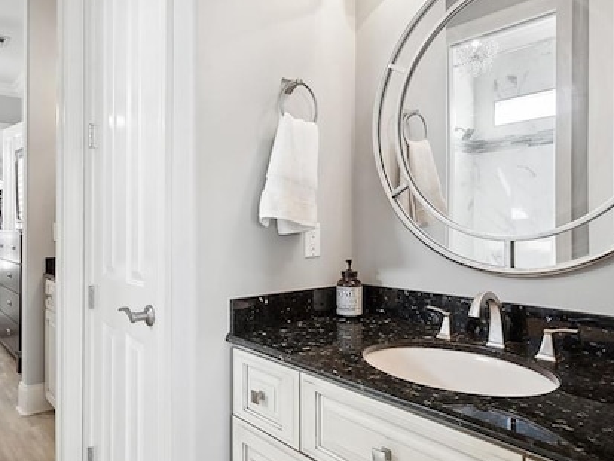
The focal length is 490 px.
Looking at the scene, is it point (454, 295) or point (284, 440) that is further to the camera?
point (454, 295)

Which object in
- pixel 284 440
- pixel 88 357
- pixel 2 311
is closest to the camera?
pixel 284 440

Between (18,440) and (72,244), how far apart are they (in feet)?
4.73

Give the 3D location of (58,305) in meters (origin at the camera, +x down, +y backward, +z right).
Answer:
(0.31, -1.98, -1.03)

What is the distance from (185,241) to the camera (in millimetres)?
1359

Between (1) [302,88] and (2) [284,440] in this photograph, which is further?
(1) [302,88]

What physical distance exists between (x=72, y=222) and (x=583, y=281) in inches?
69.6

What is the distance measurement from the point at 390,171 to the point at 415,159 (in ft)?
0.32

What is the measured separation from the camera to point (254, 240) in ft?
4.92

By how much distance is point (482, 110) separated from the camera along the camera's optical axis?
151 centimetres

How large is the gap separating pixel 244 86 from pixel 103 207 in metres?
0.76

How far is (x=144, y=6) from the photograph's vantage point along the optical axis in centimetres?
151

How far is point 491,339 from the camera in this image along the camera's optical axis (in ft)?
4.52

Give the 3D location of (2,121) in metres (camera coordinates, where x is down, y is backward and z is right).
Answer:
(-1.37, -5.92, -3.82)

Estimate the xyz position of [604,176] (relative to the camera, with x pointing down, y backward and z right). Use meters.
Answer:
(-0.14, -1.27, 0.74)

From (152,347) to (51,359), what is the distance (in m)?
1.85

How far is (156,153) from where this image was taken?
1.44 meters

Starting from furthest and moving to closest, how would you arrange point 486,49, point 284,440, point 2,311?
point 2,311 > point 486,49 > point 284,440

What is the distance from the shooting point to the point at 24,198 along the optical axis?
2993 millimetres

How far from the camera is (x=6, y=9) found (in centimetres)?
388

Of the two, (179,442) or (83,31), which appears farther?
(83,31)

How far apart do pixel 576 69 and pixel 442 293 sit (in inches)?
28.9

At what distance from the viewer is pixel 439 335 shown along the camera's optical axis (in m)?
1.46
